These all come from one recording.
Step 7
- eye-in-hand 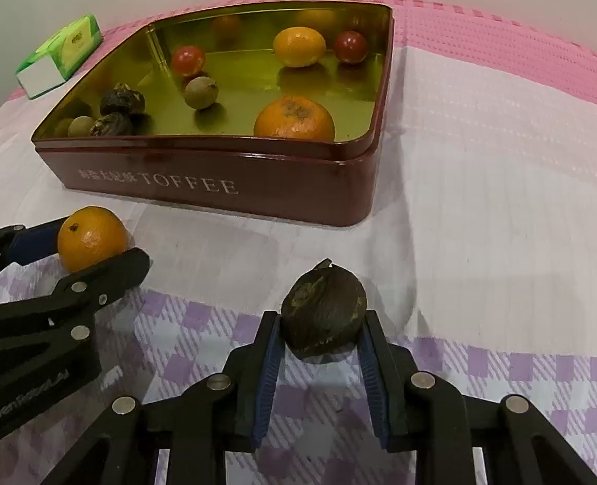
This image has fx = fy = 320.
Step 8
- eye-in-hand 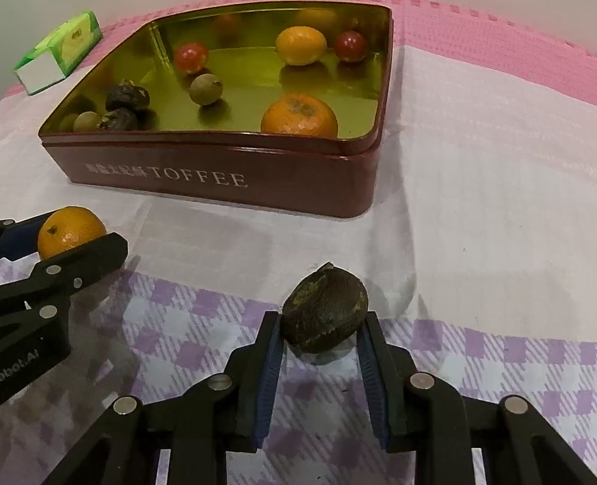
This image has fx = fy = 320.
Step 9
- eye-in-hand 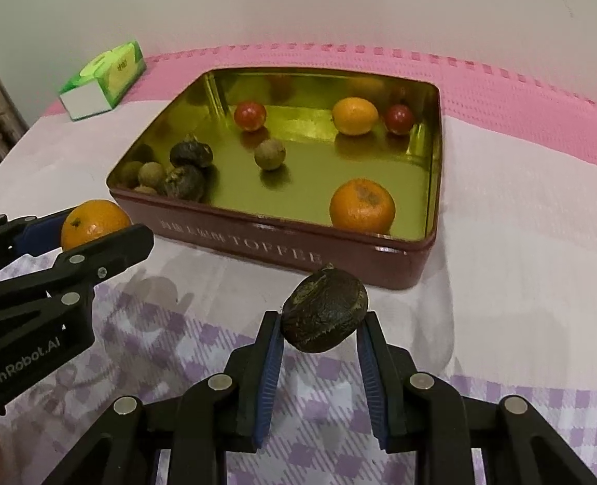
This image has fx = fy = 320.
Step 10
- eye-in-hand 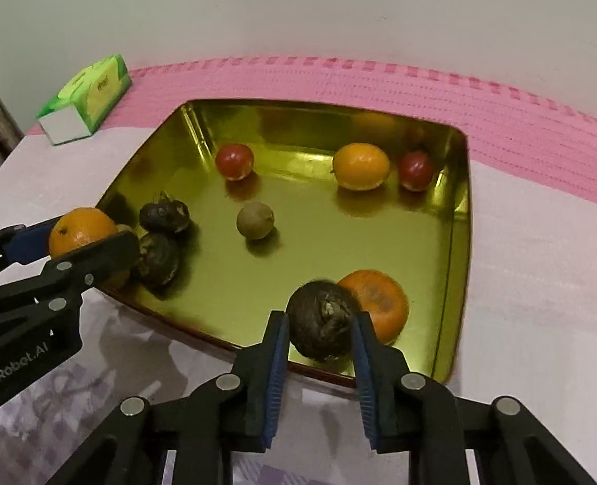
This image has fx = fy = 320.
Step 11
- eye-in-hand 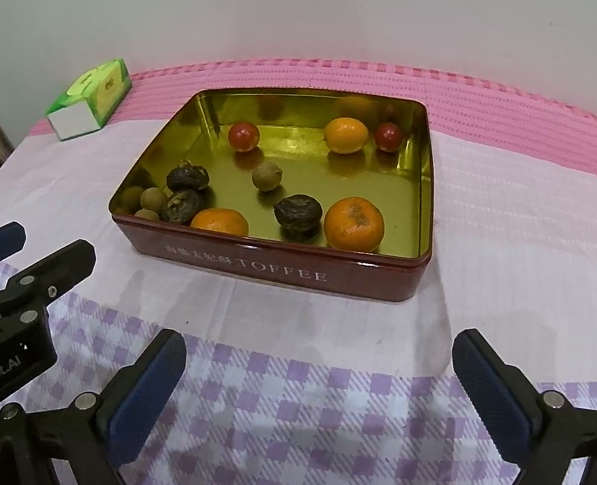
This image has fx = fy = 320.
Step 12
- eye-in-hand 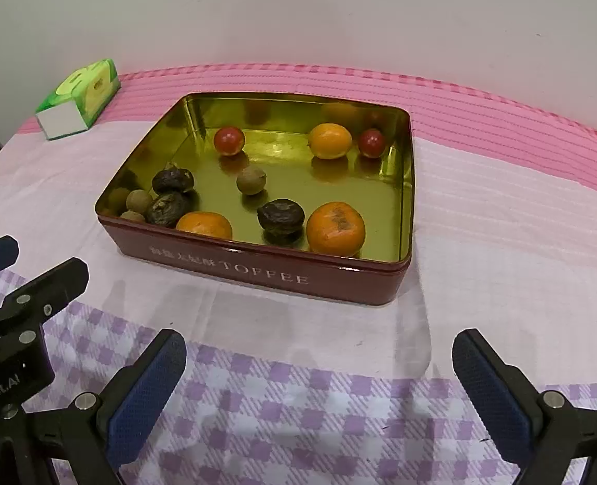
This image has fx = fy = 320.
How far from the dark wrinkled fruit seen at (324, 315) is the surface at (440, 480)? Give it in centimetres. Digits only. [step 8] 6.8
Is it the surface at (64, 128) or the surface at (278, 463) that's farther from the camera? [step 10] surface at (64, 128)
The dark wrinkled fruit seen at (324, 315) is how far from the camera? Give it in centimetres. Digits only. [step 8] 10.6
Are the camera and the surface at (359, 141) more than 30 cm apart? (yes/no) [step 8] no
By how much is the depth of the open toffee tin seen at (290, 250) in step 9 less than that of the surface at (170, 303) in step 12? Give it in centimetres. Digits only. 3.1
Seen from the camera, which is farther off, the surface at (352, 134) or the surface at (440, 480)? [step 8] surface at (352, 134)
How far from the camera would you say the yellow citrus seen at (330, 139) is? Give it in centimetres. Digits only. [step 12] 27.6
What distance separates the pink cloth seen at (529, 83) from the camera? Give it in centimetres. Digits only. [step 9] 30.7
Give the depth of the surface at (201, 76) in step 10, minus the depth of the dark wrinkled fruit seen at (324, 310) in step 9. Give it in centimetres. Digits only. 27.0
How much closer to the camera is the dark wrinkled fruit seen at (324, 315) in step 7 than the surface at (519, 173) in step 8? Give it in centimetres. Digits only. 5.9
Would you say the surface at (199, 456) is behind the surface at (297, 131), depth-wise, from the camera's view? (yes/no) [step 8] no
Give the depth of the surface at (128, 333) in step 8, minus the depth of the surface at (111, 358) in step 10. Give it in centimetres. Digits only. -4.2
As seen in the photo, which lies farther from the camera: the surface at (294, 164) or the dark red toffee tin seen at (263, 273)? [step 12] surface at (294, 164)
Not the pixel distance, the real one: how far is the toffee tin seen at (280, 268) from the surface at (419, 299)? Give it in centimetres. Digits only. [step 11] 9.6
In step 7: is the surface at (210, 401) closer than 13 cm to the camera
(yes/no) yes
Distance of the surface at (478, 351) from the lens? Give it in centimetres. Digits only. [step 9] 16.1
